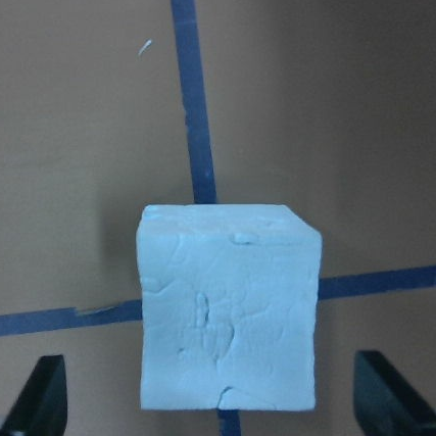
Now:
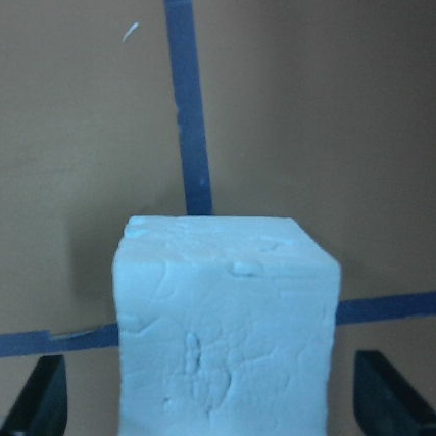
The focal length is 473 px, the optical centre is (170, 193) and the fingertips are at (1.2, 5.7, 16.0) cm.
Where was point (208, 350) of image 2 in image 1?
[215, 307]
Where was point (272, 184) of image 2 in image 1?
[267, 176]
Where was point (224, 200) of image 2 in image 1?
[226, 190]
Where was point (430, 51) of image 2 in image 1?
[405, 58]
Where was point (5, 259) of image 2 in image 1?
[37, 245]
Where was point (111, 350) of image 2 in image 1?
[129, 324]
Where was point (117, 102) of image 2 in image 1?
[134, 108]
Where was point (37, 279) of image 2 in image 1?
[64, 262]
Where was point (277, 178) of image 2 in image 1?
[271, 170]
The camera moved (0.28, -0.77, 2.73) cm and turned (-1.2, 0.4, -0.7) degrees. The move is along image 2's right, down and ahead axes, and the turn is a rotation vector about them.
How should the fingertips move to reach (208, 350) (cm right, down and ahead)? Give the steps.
In image 1: (215, 307)
Lens distortion: small
With the camera's turn undone = (215, 307) rotated by (1.2, -0.4, 0.7) degrees = (210, 297)
Shift in y = 297 - 350 = -53 px
Pixels from centre = 297 - 193 = 104 px
Depth = (focal length * move down - pixels from centre * move ahead) / shift = (473 * (-0.77) - 104 * 2.73) / (-53) = (-364.21 - 283.92) / (-53) = -648.13 / (-53) = 12.2 cm
Right of the camera = (x - centre x) * depth / focal length = (208 - 170) * 12.2 / 473 = 1.0 cm
Down from the camera = (y - centre y) * depth / focal length = (350 - 193) * 12.2 / 473 = 4.0 cm
Offset = (right, down, depth) - fingertips = (1.0, 4.0, 12.2) - (1.2, 5.7, 16.0) = (-0.2, -1.7, -3.8) cm
Would closing now pinch that exact spot? no
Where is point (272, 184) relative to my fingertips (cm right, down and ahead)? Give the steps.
In image 1: (267, 176)
Lens distortion: small
With the camera's turn undone = (267, 176) rotated by (1.2, -0.4, 0.7) degrees = (264, 167)
Shift in y = 167 - 184 = -17 px
Pixels from centre = 167 - 193 = -26 px
Depth = (focal length * move down - pixels from centre * move ahead) / shift = (473 * (-0.77) - (-26) * 2.73) / (-17) = (-364.21 - (-70.98)) / (-17) = -293.23 / (-17) = 17.2 cm
Right of the camera = (x - centre x) * depth / focal length = (272 - 170) * 17.2 / 473 = 3.7 cm
Down from the camera = (y - centre y) * depth / focal length = (184 - 193) * 17.2 / 473 = -0.3 cm
Offset = (right, down, depth) - fingertips = (3.7, -0.3, 17.2) - (1.2, 5.7, 16.0) = (2.5, -6.0, 1.2) cm
Would closing now pinch that exact spot? no
